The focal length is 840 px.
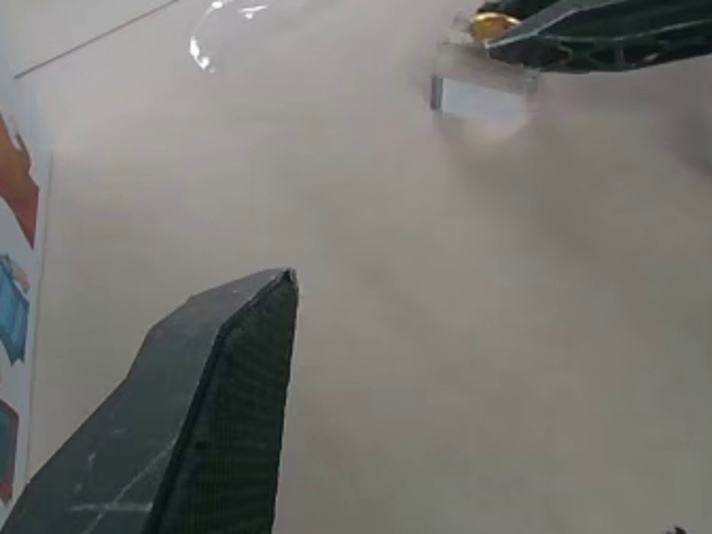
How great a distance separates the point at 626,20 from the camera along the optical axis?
22.8 cm

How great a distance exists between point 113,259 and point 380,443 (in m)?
0.100

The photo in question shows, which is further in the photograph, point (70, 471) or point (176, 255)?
point (176, 255)

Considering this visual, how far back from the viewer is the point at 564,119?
26.1 cm

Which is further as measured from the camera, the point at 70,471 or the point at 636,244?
the point at 636,244

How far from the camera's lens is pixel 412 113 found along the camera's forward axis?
0.270 m

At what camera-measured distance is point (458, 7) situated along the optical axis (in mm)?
296

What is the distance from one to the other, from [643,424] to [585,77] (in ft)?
0.408

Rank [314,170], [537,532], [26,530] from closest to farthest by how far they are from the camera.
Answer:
[26,530] → [537,532] → [314,170]

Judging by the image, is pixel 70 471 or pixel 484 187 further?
pixel 484 187

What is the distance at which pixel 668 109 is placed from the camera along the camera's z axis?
0.258 metres

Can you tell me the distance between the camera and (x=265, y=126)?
275 mm

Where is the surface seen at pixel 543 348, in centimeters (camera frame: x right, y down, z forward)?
(4.9, 2.1, 21.6)

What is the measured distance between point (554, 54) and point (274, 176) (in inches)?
3.65

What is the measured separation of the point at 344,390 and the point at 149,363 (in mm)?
141

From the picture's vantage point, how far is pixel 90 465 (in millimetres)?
67

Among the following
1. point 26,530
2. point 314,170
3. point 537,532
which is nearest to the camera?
point 26,530

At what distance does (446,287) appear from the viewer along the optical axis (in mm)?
231

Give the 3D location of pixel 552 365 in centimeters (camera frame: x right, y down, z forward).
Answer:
(5.1, 2.6, 21.3)

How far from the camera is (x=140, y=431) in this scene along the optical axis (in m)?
0.069

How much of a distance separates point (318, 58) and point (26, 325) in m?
0.129

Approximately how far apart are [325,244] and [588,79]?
105mm

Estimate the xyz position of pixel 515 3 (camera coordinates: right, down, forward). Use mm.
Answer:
(49, -81, 252)
